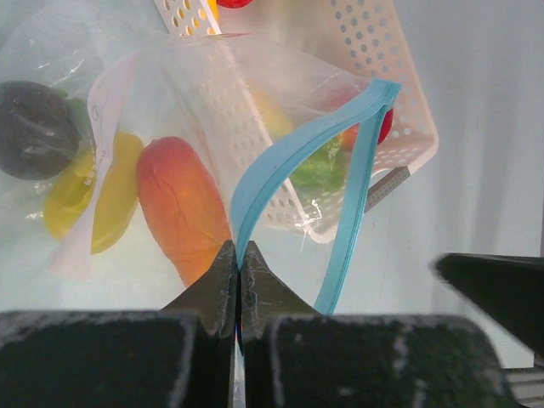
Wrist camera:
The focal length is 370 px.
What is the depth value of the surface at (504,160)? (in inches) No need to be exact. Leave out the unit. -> 26
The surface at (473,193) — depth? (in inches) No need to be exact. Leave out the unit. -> 24
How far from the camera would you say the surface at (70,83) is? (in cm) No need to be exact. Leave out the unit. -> 28
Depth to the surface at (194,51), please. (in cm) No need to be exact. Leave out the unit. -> 33
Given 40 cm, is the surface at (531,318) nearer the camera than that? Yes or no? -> Yes.
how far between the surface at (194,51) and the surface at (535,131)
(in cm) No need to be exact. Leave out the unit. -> 69
